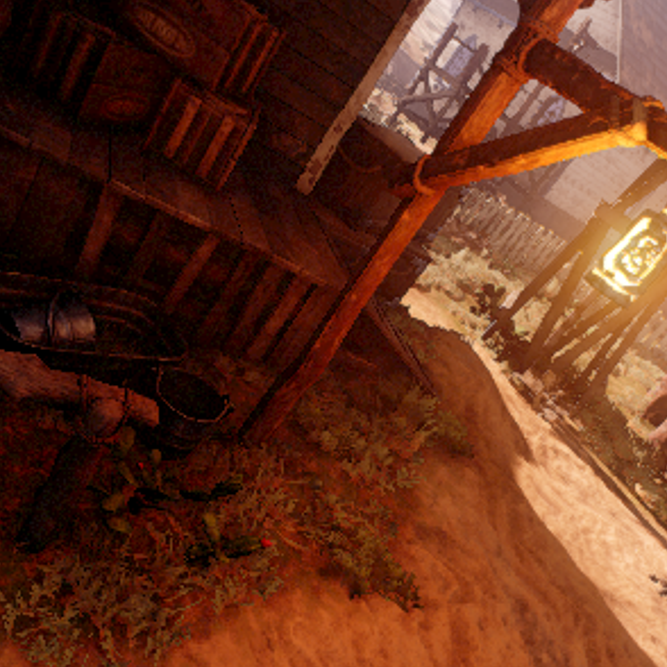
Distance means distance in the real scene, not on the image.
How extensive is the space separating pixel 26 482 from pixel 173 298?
2.06 meters

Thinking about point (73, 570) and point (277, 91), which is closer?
point (73, 570)

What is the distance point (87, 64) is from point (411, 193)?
2.53 meters

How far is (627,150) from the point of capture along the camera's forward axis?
2556 cm

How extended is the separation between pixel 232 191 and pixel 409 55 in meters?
36.2

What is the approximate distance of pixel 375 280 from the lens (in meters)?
4.50

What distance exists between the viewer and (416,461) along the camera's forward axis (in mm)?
6218

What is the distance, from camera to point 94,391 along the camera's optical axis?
3.07 metres

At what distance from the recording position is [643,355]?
17.4 meters

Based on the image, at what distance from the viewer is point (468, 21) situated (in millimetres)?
30444

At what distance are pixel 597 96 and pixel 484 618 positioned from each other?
136 inches

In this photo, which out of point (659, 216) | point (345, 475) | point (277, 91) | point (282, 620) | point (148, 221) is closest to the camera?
point (659, 216)

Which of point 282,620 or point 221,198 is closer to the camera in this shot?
point 282,620

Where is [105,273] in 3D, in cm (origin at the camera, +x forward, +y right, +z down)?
(518, -164, -41)

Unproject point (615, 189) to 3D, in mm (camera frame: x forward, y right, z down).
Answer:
(26507, 9977, -5011)

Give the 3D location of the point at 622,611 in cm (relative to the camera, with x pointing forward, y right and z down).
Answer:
(630, 252, 245)

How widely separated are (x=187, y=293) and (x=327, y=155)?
2.24 metres

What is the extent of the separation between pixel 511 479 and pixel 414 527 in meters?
2.04

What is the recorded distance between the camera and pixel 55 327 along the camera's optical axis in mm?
4208

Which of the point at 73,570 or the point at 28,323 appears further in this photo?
the point at 28,323

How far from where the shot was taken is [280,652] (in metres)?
3.67

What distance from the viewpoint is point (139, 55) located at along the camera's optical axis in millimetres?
5294

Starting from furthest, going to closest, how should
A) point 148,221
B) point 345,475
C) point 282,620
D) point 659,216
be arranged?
point 345,475
point 148,221
point 282,620
point 659,216
